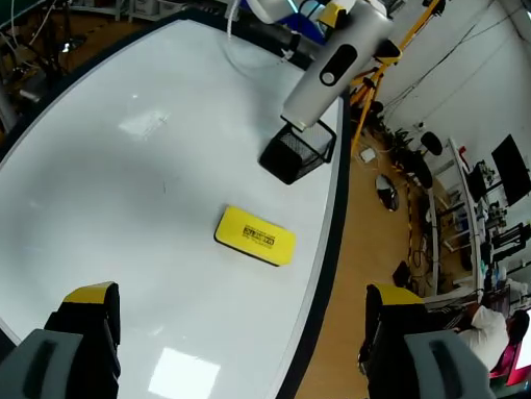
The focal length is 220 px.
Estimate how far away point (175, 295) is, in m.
0.247
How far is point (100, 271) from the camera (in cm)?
22.5
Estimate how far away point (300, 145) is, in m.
0.318
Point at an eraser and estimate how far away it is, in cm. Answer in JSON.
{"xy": [256, 235], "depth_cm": 29.1}
